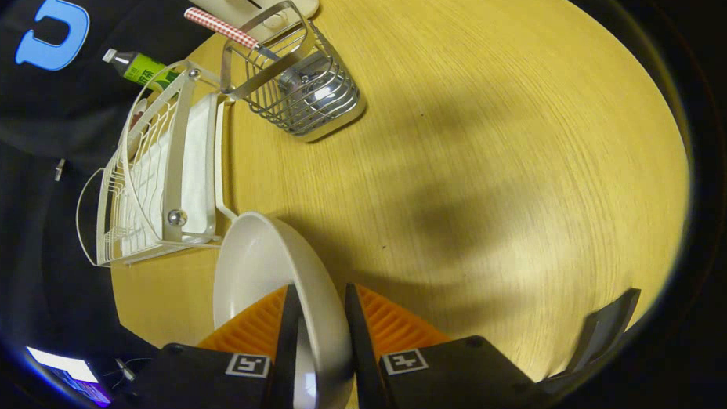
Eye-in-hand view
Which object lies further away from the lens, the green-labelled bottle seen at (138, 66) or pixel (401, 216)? I think the green-labelled bottle seen at (138, 66).
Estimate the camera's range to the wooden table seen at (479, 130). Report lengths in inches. Approximately 6.4 in.
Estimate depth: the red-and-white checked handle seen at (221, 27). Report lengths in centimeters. Estimated at 13.9 cm.
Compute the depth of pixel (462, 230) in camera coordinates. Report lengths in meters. I'd estimate 0.157 m.
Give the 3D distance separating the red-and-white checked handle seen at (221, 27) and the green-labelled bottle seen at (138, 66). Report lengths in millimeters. Straight line: 318 mm.
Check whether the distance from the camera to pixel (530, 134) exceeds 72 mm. Yep
